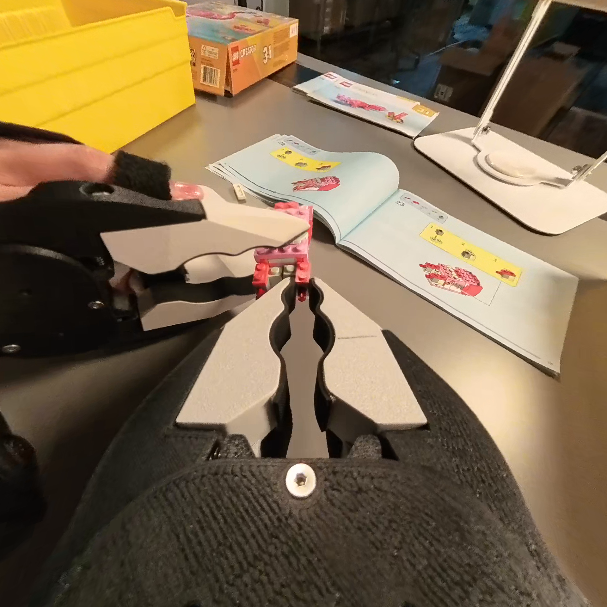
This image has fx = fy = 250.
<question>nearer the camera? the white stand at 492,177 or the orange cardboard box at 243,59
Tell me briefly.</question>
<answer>Closer: the white stand</answer>
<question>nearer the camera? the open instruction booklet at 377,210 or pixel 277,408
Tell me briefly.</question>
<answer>Closer: pixel 277,408</answer>
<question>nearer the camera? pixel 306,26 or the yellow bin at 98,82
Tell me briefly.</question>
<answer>Closer: the yellow bin at 98,82</answer>
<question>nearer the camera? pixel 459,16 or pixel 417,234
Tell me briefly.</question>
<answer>Closer: pixel 417,234</answer>
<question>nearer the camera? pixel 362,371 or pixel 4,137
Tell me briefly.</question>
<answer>Closer: pixel 362,371</answer>
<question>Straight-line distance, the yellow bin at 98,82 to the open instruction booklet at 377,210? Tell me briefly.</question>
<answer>0.312 m or so.</answer>
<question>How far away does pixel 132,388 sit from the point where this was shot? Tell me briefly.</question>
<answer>I'd estimate 0.159 m.</answer>
